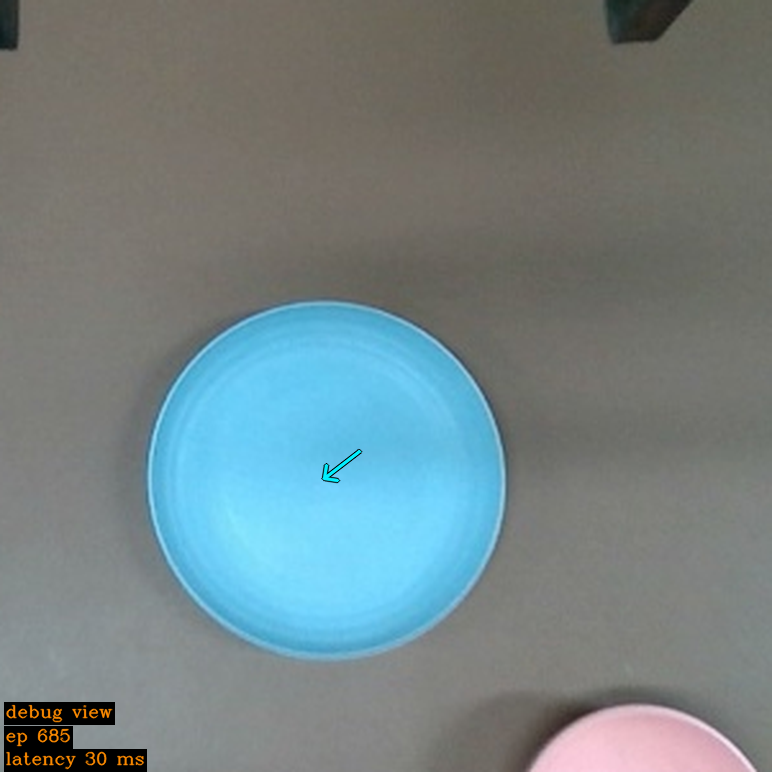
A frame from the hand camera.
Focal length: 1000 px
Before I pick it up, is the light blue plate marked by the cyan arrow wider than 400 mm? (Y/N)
N
